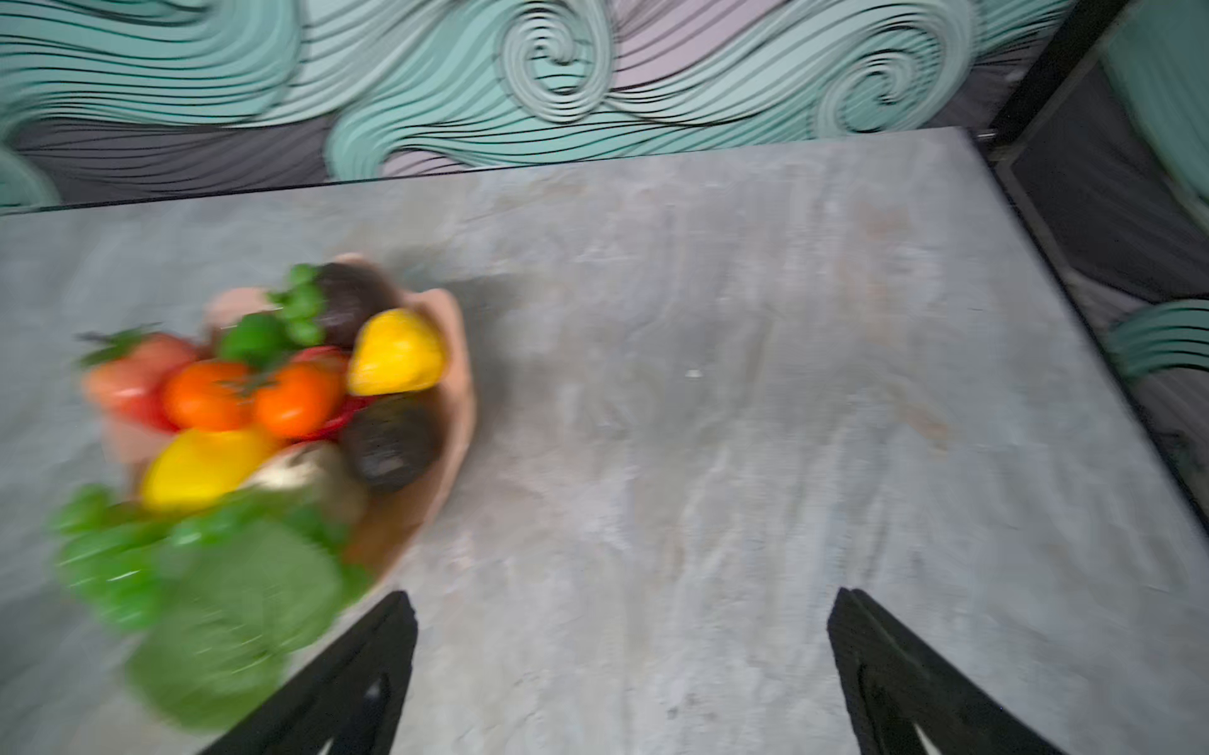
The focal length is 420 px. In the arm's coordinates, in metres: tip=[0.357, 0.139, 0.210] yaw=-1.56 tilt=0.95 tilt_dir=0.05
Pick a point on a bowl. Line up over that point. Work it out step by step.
Bowl: at (461, 385)
Where the gripper would land: (634, 611)
Gap right in the image ≈ -0.118 m
Gap up in the image ≈ 0.131 m
Image right, in the arm's axes = (cos(yaw), sin(yaw)) = (cos(-1.56), sin(-1.56)) = (0.011, -1.000)
Image up, in the arm's axes = (-sin(yaw), cos(yaw)) = (1.000, 0.011)
Move = gap right * image right + gap up * image up = -0.118 * (0.011, -1.000) + 0.131 * (1.000, 0.011) = (0.130, 0.119) m
Goal = tip + move = (0.357, 0.139) + (0.130, 0.119) = (0.487, 0.258) m
Length of the move = sqrt(0.130^2 + 0.119^2) = 0.176 m
Lined up before the move (within 0.02 m)? 0.176 >= 0.02, so no
